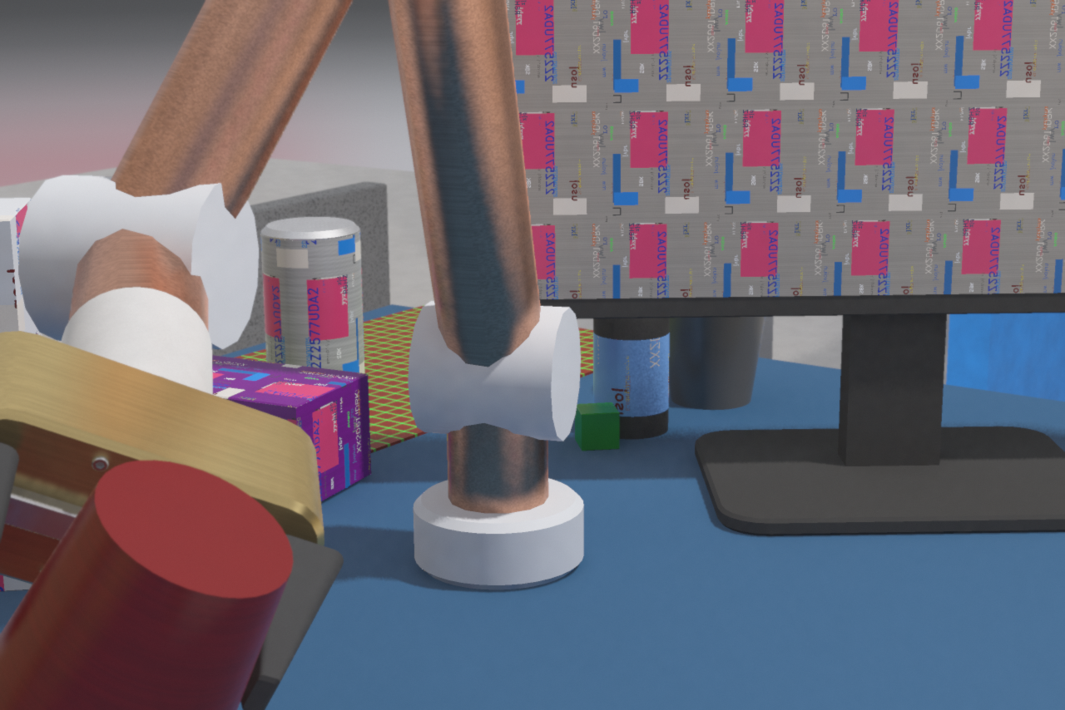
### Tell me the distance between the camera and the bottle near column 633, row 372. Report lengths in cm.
112.2 cm.

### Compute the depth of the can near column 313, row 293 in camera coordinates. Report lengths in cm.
It's 117.1 cm away.

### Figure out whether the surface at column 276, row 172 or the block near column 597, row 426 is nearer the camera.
The block near column 597, row 426 is the nearer one.

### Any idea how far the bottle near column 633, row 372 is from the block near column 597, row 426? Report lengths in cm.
Just about 4.3 cm.

